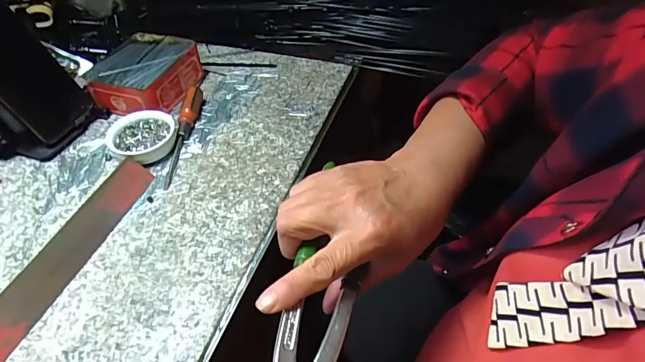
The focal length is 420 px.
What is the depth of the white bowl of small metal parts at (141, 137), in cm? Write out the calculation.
Edge pixels: (105, 136), (176, 136)
True size parallel to the image plane ≈ 8.0 cm
Apparent size = 176 − 105 = 71 px
Distance = focal length × true size ÷ apparent size = 420 × 8.0 ÷ 71 = 47.3 cm
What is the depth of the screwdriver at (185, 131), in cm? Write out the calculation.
Edge pixels: (198, 84), (163, 189)
True size parallel to the image plane ≈ 12.6 cm
Apparent size = √((198 − 163)² + (189 − 84)²) = 111 px
Distance = focal length × true size ÷ apparent size = 420 × 12.6 ÷ 111 = 47.7 cm
